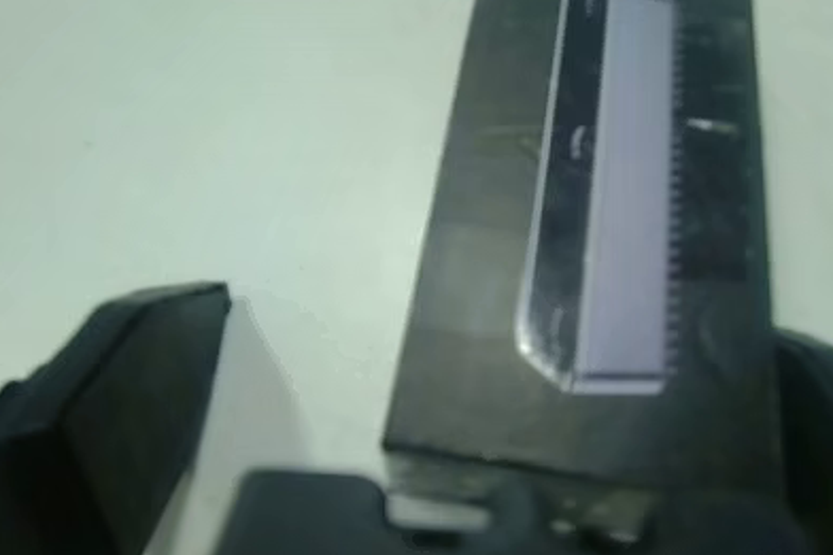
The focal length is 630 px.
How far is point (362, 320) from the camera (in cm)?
12.8
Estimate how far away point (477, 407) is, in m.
0.090
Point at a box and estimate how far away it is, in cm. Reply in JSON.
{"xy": [585, 354], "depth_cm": 9.3}
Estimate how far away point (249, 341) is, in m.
0.126
